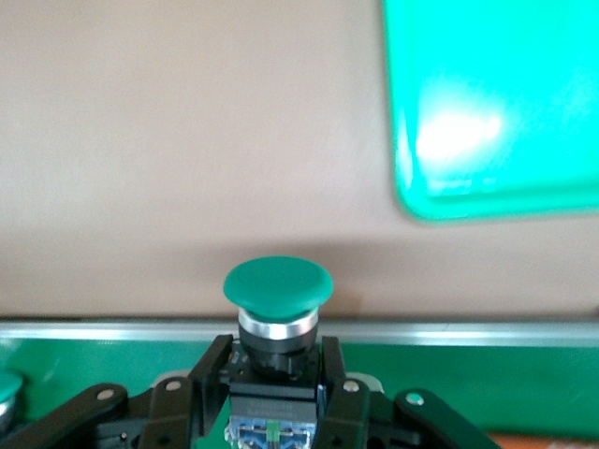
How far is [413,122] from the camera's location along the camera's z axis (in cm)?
26.5

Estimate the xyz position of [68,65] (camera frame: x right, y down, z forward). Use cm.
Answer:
(-20.3, -14.0, 31.2)

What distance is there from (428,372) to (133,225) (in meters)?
0.26

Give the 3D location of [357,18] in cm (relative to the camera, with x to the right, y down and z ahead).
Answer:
(4.2, -15.8, 27.3)

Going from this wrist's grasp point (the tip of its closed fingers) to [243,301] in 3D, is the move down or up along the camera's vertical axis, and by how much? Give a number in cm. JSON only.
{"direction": "up", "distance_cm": 3.3}

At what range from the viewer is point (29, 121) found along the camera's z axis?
1.057 ft

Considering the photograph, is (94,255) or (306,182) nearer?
(306,182)

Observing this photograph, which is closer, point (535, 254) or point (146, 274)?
point (535, 254)

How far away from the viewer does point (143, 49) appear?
0.30 metres

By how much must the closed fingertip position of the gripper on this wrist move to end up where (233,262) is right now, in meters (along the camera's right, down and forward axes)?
(-0.046, -0.029, 0.140)

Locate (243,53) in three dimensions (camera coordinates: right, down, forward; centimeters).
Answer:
(-4.7, -13.8, 28.9)

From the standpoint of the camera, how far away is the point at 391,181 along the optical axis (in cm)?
27.8

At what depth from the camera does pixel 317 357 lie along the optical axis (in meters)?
0.14

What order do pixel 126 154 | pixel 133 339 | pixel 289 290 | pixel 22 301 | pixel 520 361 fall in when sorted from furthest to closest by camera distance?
pixel 22 301
pixel 126 154
pixel 133 339
pixel 520 361
pixel 289 290

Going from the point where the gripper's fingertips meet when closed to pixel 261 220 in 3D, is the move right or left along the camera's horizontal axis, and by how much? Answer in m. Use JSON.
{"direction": "left", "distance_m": 0.022}

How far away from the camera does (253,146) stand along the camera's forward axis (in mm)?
293

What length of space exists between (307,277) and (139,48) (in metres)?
0.27

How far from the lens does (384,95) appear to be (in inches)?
10.79

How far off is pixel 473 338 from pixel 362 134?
6.37 inches

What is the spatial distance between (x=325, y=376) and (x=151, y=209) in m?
0.24

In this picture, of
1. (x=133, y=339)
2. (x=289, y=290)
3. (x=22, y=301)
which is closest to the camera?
(x=289, y=290)

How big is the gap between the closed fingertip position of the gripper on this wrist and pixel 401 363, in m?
0.10

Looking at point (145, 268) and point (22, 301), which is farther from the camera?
point (22, 301)

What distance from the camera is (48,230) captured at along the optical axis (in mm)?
328

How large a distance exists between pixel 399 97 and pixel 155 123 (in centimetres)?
19.8

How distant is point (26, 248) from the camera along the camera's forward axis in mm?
333

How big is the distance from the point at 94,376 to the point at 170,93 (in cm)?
22.7
